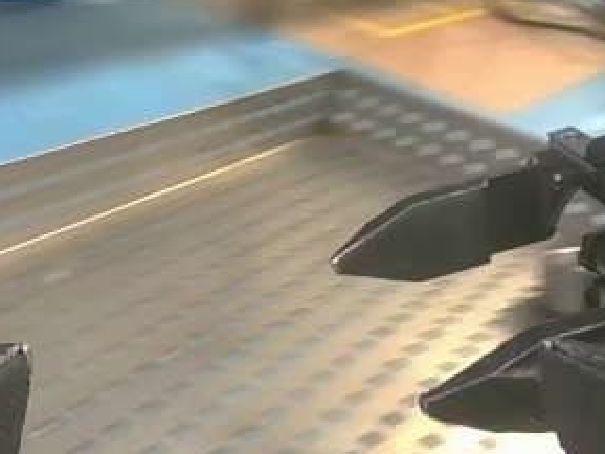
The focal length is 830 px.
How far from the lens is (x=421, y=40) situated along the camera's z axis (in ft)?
2.54

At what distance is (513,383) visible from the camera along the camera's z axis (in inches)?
7.74

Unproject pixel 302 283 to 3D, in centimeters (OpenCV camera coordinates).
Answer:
(0.0, 2.4, 35.5)

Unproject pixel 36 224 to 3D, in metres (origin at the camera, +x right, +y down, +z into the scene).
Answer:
(-0.112, -0.001, 0.339)

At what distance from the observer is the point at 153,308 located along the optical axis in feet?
1.03

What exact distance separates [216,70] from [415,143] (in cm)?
17.0

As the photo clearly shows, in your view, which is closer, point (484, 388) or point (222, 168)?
point (484, 388)

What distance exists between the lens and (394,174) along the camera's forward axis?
0.49 m

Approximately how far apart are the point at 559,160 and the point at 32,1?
54.1 cm

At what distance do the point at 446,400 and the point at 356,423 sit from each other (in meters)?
0.08

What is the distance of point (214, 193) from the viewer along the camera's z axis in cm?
41.6

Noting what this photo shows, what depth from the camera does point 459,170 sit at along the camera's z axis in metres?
0.49

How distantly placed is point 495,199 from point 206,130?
20.2 centimetres

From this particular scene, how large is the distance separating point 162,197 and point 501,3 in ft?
2.27

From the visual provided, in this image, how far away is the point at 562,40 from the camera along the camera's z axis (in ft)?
2.84

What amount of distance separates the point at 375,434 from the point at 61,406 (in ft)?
0.34

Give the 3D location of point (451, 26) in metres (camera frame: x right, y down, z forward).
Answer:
(0.141, -0.194, 0.840)

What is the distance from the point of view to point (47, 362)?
272 mm

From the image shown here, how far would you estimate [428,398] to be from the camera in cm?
20.4
